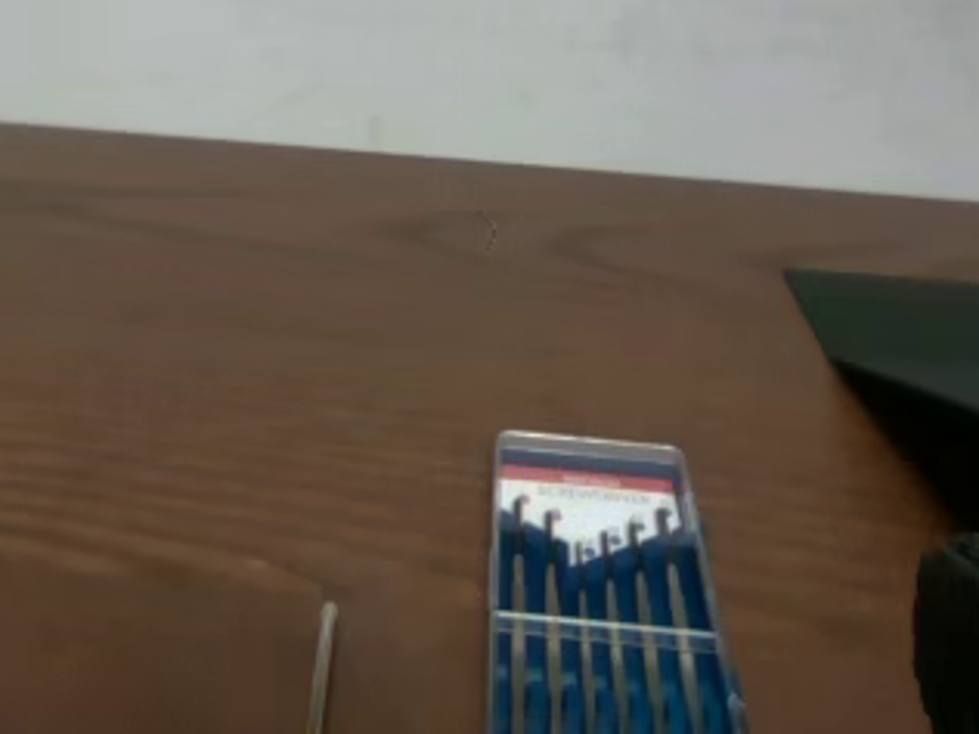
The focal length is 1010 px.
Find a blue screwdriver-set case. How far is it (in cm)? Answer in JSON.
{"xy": [614, 692], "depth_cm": 28.0}
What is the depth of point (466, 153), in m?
0.628
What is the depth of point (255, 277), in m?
0.497
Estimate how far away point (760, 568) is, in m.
0.342
